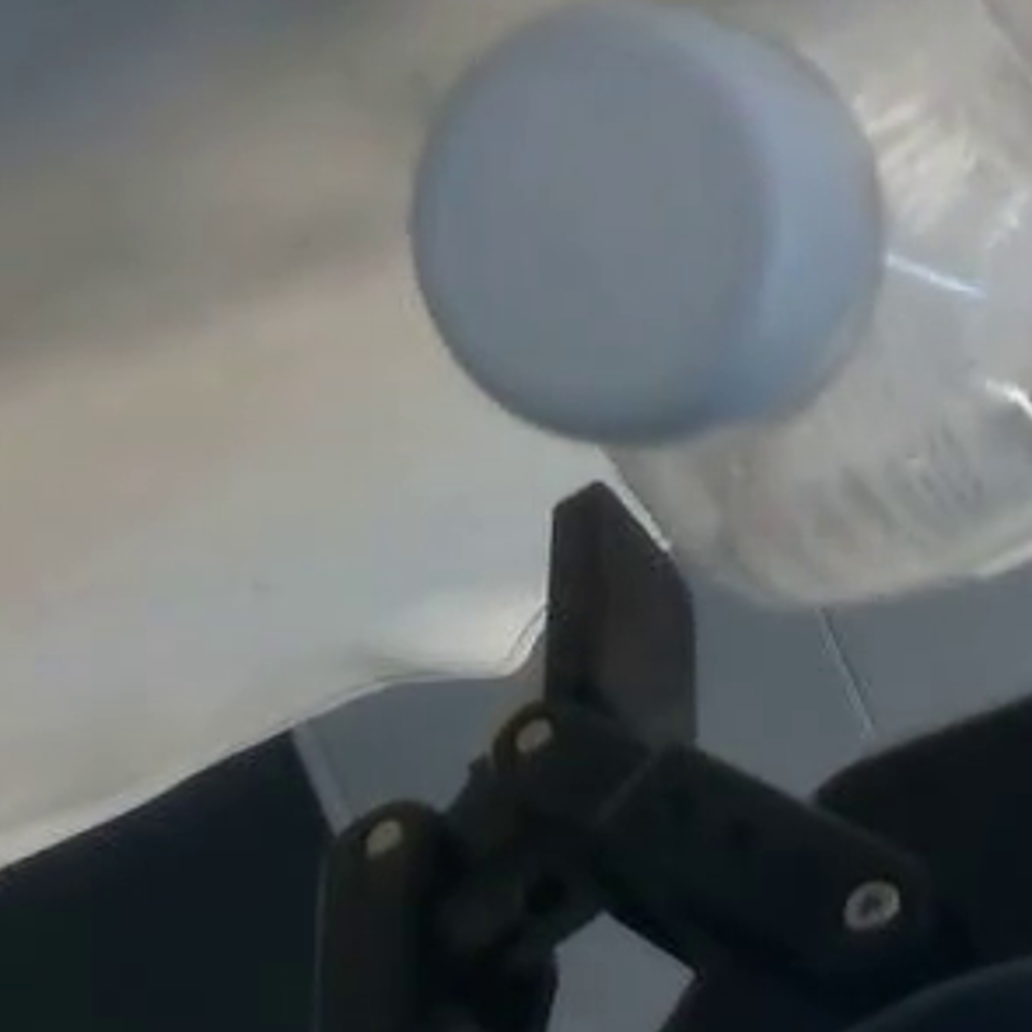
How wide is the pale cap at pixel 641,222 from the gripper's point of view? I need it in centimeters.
3.5cm.

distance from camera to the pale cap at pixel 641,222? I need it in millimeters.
152mm.

